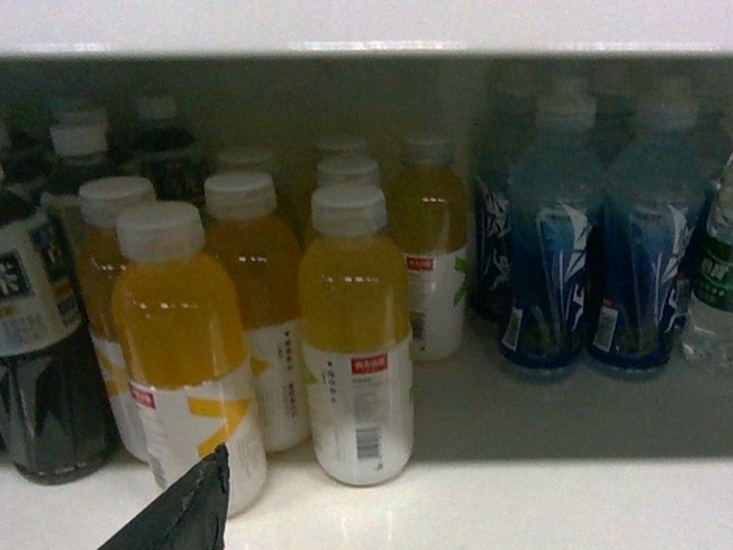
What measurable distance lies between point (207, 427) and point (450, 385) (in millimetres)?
212

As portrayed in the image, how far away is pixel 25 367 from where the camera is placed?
1.246 feet

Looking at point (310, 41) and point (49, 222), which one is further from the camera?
point (49, 222)

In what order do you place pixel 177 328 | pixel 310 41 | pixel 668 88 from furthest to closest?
pixel 668 88 → pixel 177 328 → pixel 310 41

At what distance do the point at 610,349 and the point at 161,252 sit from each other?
0.348 meters

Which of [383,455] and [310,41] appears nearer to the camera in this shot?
[310,41]

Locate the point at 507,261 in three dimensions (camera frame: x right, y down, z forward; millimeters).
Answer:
(120, -12, 522)

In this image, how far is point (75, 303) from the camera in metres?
0.397

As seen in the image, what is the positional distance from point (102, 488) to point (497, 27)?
0.368m

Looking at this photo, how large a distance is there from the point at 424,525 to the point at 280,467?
0.350ft

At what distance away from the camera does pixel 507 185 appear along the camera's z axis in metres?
0.490

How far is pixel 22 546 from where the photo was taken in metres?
0.366

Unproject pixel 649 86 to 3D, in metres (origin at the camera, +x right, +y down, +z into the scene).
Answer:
(0.203, -0.136, 0.441)

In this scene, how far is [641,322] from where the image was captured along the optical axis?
46.6 cm

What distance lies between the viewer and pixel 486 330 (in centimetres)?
56.3

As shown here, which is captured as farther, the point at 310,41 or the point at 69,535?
the point at 69,535

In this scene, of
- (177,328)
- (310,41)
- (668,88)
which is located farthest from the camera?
(668,88)

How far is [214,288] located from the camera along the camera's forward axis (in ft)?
1.100

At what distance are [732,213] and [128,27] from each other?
1.375 ft

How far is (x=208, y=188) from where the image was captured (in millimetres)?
373

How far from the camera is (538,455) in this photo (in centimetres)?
41.8

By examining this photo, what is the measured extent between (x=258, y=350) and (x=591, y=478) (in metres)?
0.233

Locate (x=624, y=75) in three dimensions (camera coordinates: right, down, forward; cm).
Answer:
(20.0, -15.4, 47.8)
